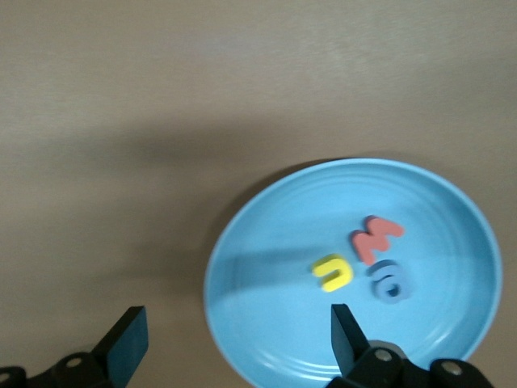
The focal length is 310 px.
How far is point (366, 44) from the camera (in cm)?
18.7
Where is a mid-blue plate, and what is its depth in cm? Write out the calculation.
Location: (440, 212)
Opposite edges: (204, 297), (496, 242)
Apparent size = sqrt((496 - 204)^2 + (297 - 242)^2) = 297 px
Real size ≈ 19.1 cm
Depth = focal length * real size / apparent size = 310 * 19.1 / 297 = 19.9 cm
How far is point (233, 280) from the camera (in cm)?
22.2
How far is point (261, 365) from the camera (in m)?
0.239
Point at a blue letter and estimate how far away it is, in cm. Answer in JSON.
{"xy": [388, 282], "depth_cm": 21.9}
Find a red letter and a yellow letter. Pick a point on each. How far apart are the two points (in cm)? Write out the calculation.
Red letter: at (376, 238), depth ≈ 21.0 cm
Yellow letter: at (333, 272), depth ≈ 22.4 cm
Difference in the image plane ≈ 3.7 cm
Depth difference = 22.4 - 21.0 = 1.4 cm
Straight-line distance = sqrt(difference in the image plane^2 + depth difference^2) = sqrt(3.7^2 + 1.4^2) = 4.0 cm
